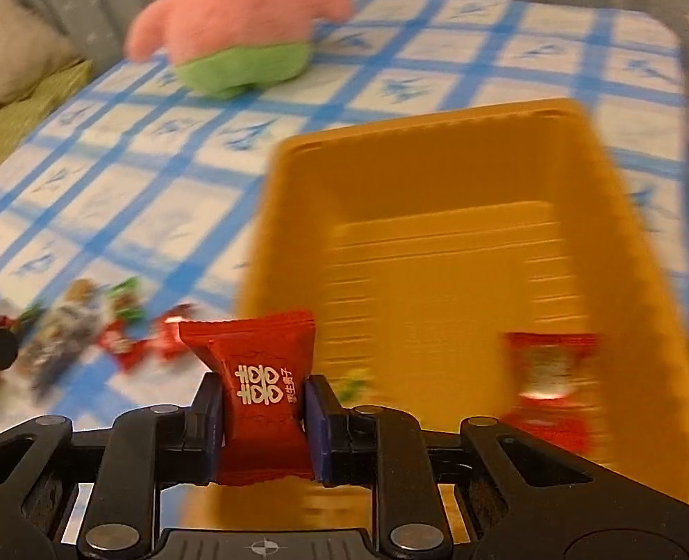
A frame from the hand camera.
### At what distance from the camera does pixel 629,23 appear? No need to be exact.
I'd estimate 51 cm.

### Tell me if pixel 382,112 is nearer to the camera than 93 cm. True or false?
true

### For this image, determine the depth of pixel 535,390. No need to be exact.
I'd estimate 23 cm.

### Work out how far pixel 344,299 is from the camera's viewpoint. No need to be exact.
Maybe 33 cm.

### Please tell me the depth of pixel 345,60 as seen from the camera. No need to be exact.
Estimated at 57 cm.

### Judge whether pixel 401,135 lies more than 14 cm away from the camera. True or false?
true

